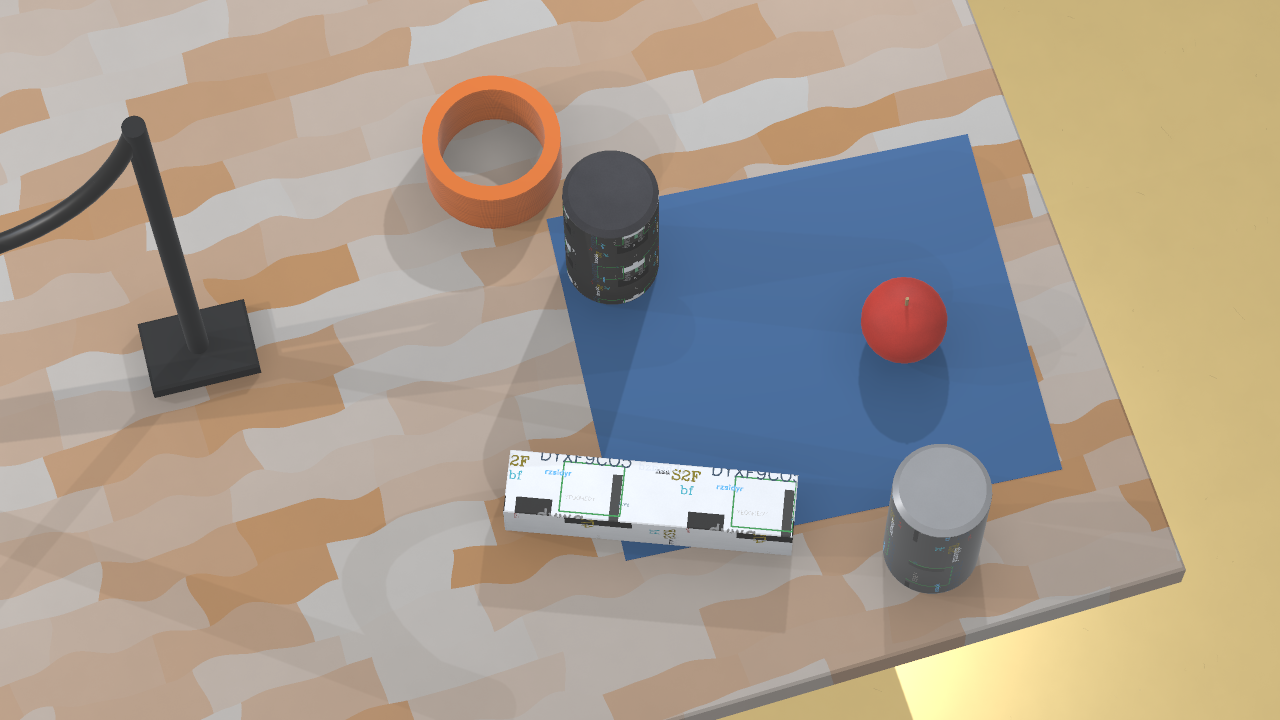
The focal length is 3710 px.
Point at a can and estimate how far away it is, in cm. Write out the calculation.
Pixel: (936, 518)
Opposite edges: (888, 510), (984, 526)
Span in pixels = √((984 − 888)² + (526 − 510)²) = 97 px
True span ≈ 6.4 cm
Distance = focal length × true span / span in pixels = 3710 × 6.4 / 97 = 244.8 cm
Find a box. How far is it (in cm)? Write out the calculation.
Pixel: (650, 502)
Opposite edges: (506, 489), (794, 515)
Span in pixels = √((794 − 506)² + (515 − 489)²) = 289 px
True span ≈ 19.7 cm
Distance = focal length × true span / span in pixels = 3710 × 19.7 / 289 = 252.9 cm
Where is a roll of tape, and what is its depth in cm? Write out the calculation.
Pixel: (491, 106)
Opposite edges: (485, 76), (499, 227)
Span in pixels = √((499 − 485)² + (227 − 76)²) = 152 px
True span ≈ 10.8 cm
Distance = focal length × true span / span in pixels = 3710 × 10.8 / 152 = 263.6 cm
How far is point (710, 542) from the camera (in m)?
2.546
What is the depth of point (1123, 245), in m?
3.674
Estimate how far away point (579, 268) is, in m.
2.588
